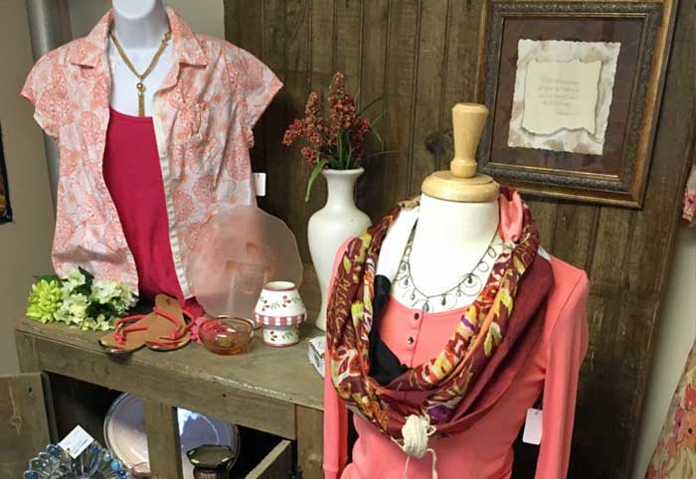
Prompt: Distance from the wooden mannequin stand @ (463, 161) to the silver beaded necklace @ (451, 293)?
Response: 20.9cm

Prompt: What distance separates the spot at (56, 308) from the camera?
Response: 198.2cm

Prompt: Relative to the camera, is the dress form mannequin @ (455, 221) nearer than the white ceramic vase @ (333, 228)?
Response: yes

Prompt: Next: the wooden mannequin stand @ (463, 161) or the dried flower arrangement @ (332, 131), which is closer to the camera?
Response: the wooden mannequin stand

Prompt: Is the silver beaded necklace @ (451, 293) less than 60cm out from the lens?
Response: no

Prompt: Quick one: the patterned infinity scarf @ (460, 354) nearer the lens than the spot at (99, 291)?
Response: yes

